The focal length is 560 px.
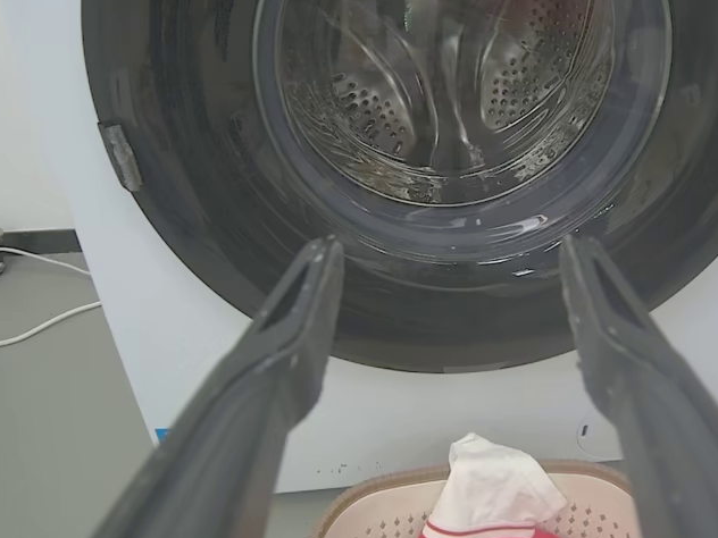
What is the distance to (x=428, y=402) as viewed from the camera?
1.890ft

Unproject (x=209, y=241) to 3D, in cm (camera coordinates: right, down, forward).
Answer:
(-10.9, -2.2, 44.3)

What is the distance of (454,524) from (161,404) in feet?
0.977

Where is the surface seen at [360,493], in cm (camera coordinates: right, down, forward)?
(0.3, 19.5, 51.1)

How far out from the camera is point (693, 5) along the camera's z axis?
33.0 centimetres

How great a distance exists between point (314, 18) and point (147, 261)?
0.236m

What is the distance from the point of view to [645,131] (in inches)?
15.97

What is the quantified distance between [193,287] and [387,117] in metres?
0.216

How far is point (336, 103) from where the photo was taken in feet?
1.498

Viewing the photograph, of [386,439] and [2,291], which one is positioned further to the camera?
[2,291]

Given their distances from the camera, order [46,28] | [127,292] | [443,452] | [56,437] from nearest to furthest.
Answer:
[46,28] < [127,292] < [443,452] < [56,437]

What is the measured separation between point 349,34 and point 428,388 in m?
0.339

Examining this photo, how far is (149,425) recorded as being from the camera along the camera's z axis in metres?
0.603

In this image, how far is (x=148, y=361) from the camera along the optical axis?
55.3 centimetres

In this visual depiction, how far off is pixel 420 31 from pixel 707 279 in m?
0.346

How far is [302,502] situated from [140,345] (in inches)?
10.56

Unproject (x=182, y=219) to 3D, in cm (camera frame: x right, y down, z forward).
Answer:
(-12.6, -3.7, 43.3)

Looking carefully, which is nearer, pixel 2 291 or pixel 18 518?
pixel 18 518

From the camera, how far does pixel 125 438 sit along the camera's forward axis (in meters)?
0.802

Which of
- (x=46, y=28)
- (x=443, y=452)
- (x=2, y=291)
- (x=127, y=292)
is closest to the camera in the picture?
(x=46, y=28)

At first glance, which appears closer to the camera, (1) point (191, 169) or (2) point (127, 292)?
(1) point (191, 169)

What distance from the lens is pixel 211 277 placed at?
46.0cm

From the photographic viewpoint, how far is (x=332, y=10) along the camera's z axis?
40.9 cm
